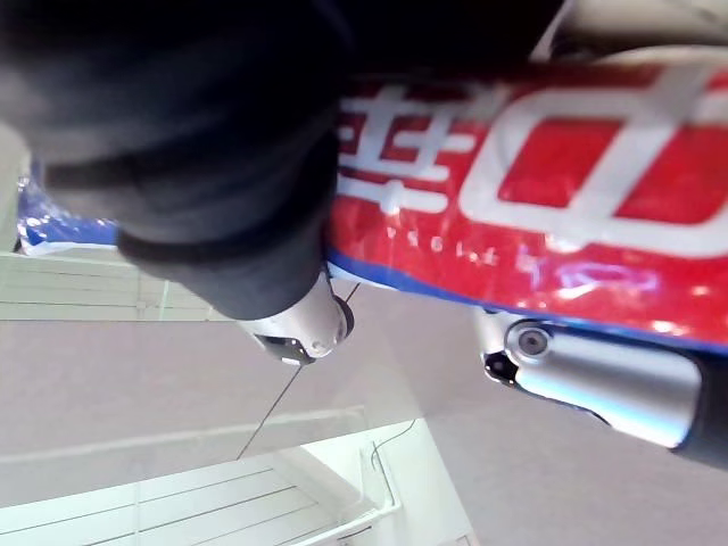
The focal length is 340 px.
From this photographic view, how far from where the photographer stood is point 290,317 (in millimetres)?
94

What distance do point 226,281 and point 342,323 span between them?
50 mm

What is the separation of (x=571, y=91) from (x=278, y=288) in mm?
65

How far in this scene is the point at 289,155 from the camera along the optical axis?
0.061 meters

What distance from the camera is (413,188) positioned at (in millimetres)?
75

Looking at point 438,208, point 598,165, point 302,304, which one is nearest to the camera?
point 598,165

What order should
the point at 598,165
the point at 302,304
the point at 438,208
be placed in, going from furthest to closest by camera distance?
1. the point at 302,304
2. the point at 438,208
3. the point at 598,165

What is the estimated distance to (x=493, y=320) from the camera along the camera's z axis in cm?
7.6

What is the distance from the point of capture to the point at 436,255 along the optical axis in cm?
7.4

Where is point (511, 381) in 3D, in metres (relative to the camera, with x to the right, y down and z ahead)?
(0.036, 0.022, 0.079)

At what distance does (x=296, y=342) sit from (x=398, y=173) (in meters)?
0.058

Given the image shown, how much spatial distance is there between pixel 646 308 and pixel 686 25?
55 mm

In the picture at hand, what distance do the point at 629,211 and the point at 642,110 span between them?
0.55 inches

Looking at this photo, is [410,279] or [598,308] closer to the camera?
[598,308]

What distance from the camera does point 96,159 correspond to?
54 millimetres

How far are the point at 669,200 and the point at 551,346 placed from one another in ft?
0.107

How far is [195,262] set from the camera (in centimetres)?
6.7

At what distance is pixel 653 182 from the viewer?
0.150ft

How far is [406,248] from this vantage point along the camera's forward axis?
0.255 ft

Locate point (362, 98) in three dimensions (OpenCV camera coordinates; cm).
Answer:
(0.2, -3.8, 7.0)

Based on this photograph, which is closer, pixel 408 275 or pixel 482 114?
pixel 482 114

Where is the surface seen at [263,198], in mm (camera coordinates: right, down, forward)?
(-16, -16, 62)
